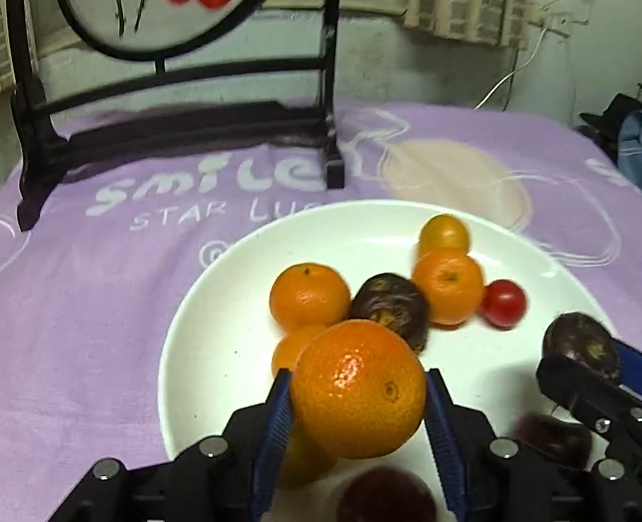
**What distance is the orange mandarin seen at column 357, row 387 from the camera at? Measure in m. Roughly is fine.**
Maybe 0.10 m.

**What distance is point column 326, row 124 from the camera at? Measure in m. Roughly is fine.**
Maybe 0.35 m.

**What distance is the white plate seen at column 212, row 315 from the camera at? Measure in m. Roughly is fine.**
Maybe 0.20 m.

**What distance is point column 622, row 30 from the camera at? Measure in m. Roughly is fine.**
Maybe 0.78 m.

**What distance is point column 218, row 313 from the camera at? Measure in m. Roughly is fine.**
Maybe 0.20 m.

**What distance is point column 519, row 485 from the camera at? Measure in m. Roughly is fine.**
Maybe 0.06 m.

